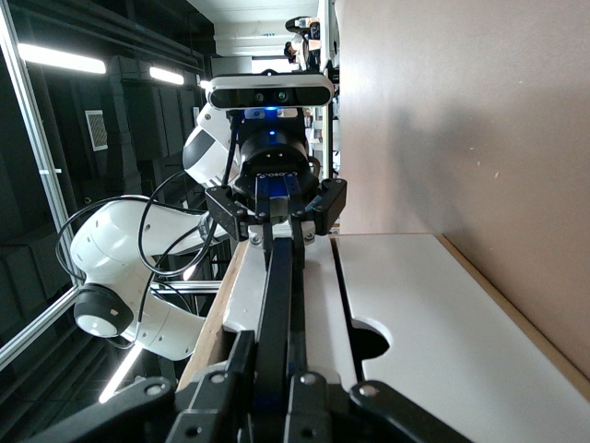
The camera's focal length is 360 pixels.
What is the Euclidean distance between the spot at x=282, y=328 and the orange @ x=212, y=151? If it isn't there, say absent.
absent
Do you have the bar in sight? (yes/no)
Yes
